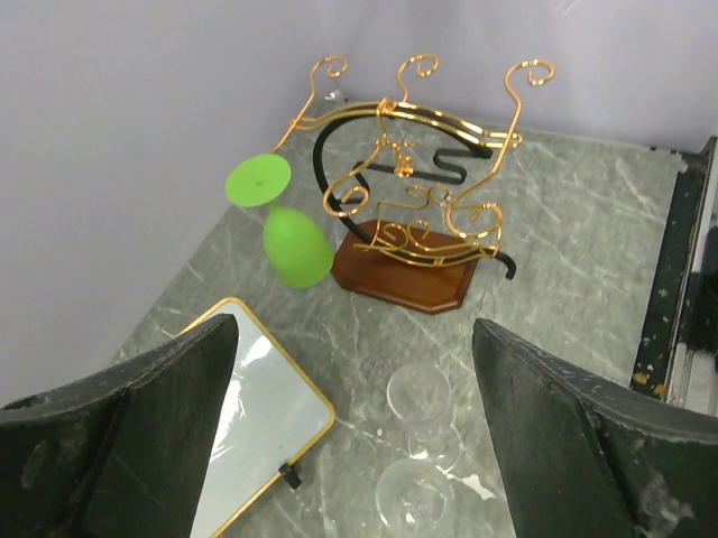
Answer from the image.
(1) If I'm looking through this camera, how far away is the surface at x=125, y=435 (metres)? Just the number.
Solution: 0.080
(2) Looking at this photo, what's the depth of the surface at x=623, y=53 (metres)? Just the number.
Solution: 0.660
(3) Which sits in front relative to the camera, the surface at x=488, y=342 or the surface at x=191, y=287?
Solution: surface at x=488, y=342
(4) Range to the surface at x=664, y=210 (metres)? Just the number.
Solution: 0.648
(5) Tell me the distance from the camera to the surface at x=240, y=117. I need it in metres. Just the number.
Solution: 0.798
(6) Give me the depth of the surface at x=274, y=159. I need it in metres. Just the number.
Solution: 0.489
(7) Work out how far the surface at x=125, y=435 is from the surface at x=240, y=117. I need it in metres. Just the number.
Solution: 0.801
